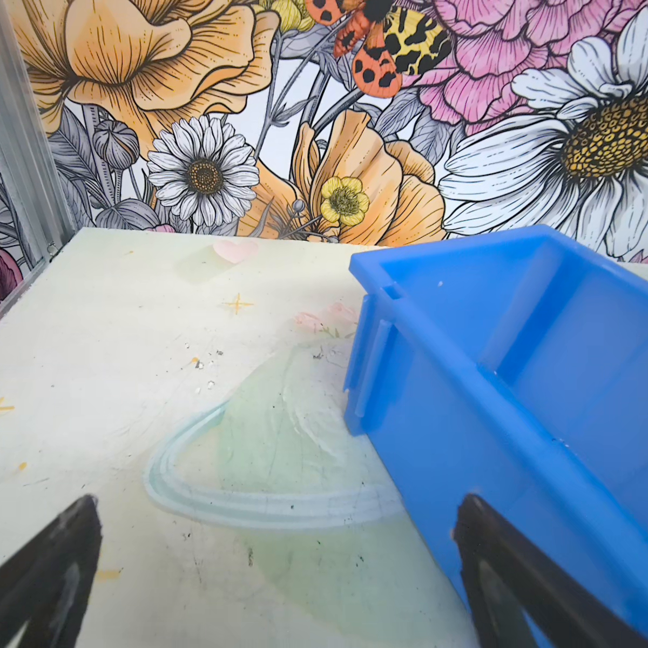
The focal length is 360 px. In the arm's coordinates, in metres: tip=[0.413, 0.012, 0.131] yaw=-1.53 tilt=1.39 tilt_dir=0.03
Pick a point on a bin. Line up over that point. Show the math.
Bin: at (561, 392)
Going straight down, the gripper lands: below the image
Error right in the image ≈ 0.199 m
Error up in the image ≈ 0.120 m
Image right, in the arm's axes = (cos(yaw), sin(yaw)) = (cos(-1.53), sin(-1.53)) = (0.041, -0.999)
Image up, in the arm's axes = (-sin(yaw), cos(yaw)) = (0.999, 0.041)
Move = error right × image right + error up × image up = 0.199 × (0.041, -0.999) + 0.120 × (0.999, 0.041) = (0.128, -0.194) m
Goal = tip + move = (0.413, 0.012) + (0.128, -0.194) = (0.541, -0.182) m
Distance to move = √(0.128² + (-0.194)²) = 0.232 m
Already lined up (within 0.02 m)? 0.232 ≥ 0.02, so no
